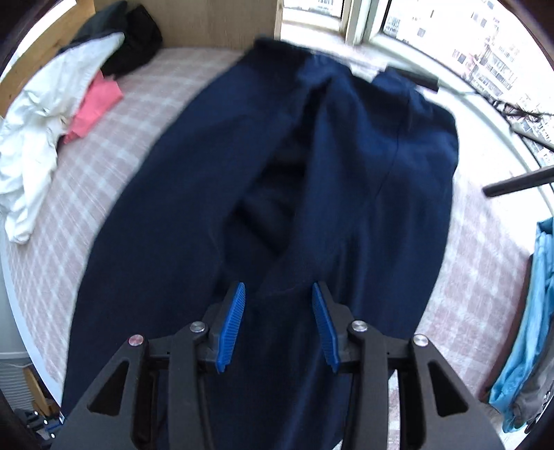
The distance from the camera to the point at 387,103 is 15.3 cm.
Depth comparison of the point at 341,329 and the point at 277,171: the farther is the point at 277,171.
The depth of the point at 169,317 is 11.9 cm.
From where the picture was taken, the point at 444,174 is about 13.8 cm away.
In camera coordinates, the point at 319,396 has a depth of 10.7 cm.
